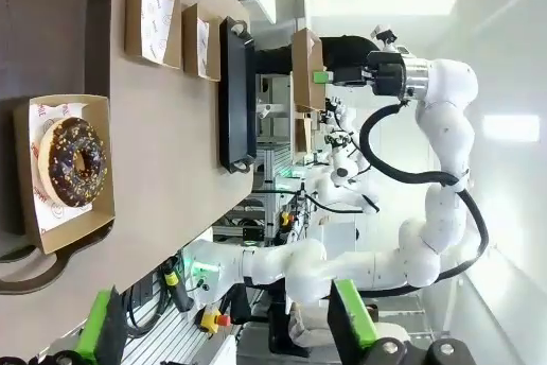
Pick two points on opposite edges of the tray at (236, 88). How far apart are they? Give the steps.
Physical size ≈ 40.1 cm
Opposite edges: (237, 21), (237, 171)
Size in the image = 171 - 21 = 150 px
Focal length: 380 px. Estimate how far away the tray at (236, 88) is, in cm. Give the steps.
Distance = focal length · physical size / size in the image = 380 · 40.1 / 150 = 101.6 cm
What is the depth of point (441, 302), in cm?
404.7
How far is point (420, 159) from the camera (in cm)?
465.0
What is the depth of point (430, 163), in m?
4.58
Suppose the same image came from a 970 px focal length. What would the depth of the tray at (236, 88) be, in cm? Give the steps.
Distance = focal length · physical size / size in the image = 970 · 40.1 / 150 = 259.3 cm
